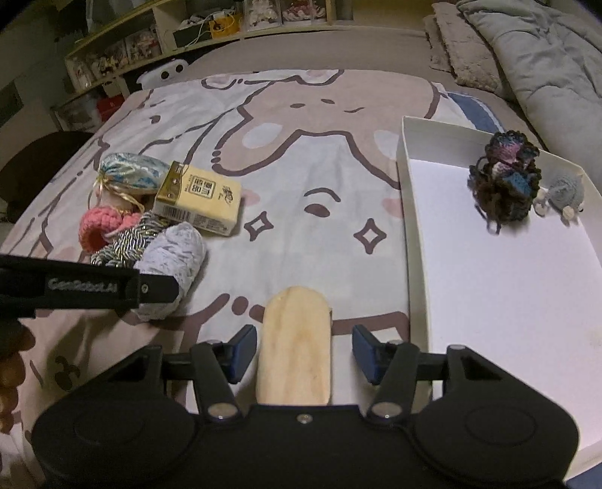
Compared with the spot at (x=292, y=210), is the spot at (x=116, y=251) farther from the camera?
No.
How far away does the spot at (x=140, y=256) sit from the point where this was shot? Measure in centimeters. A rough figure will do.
Around 20 centimeters.
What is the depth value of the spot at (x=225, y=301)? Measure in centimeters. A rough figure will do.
Around 20 centimeters.
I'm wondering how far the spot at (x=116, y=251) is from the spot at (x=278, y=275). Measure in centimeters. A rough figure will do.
Around 14 centimeters.
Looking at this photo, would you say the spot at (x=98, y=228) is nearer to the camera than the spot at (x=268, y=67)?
Yes.
